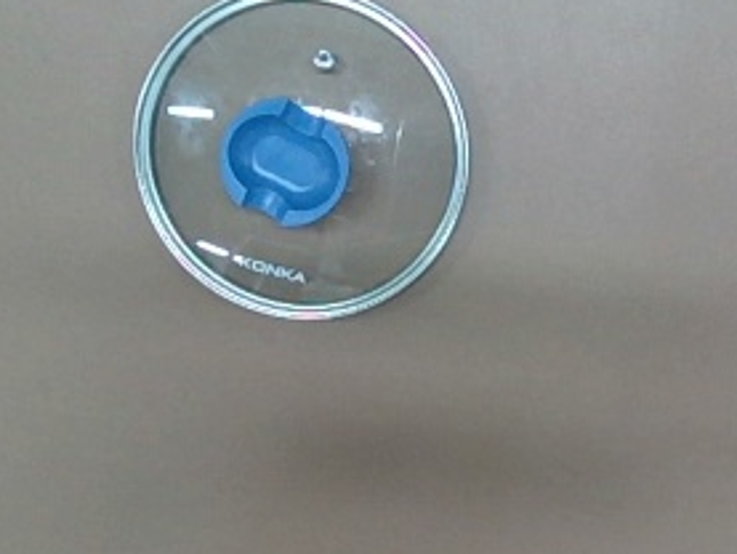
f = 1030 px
Q1. Report the point-to-point distance between the spot at (626,432) and the spot at (512,310). Give it in mm. Roughly is fine. Format: JSON
A1. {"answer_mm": 96}

Q2. Can you estimate how far the spot at (65,126) is from the spot at (333,323)? Give it in mm. Roughly is fine. Format: JSON
A2. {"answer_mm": 171}

Q3. Estimate how far from the lens the spot at (333,323) is. Give it in mm. Roughly is fine. Format: JSON
A3. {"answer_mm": 567}

